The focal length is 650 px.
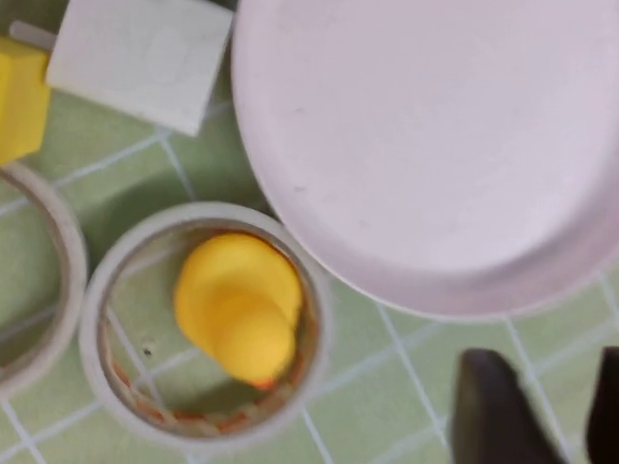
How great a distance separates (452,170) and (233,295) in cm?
11.6

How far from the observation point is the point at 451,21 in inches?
11.32

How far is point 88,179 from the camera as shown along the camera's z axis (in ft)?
0.847

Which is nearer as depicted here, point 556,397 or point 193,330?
point 556,397

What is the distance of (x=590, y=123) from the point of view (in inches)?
12.09

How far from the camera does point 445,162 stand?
291 mm

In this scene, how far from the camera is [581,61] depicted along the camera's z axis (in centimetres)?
30.2

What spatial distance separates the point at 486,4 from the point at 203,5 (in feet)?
0.415

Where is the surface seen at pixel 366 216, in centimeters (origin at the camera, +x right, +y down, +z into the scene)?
(2.5, -0.7, 28.3)

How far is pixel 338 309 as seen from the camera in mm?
293

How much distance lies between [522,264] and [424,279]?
4.9 centimetres

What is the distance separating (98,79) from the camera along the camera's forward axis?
0.789 ft

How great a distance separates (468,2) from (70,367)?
23.0 cm

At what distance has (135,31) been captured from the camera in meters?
0.244

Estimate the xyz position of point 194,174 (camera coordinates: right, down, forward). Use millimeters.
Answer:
(-48, -24, 270)

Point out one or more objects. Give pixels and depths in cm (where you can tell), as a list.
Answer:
- white block (142, 48): 24.5 cm
- tape ring (99, 368)
- plate (440, 128): 29.0 cm
- yellow duck (237, 305): 24.4 cm

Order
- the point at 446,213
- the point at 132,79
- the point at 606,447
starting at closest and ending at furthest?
the point at 606,447
the point at 132,79
the point at 446,213

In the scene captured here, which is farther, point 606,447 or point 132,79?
point 132,79
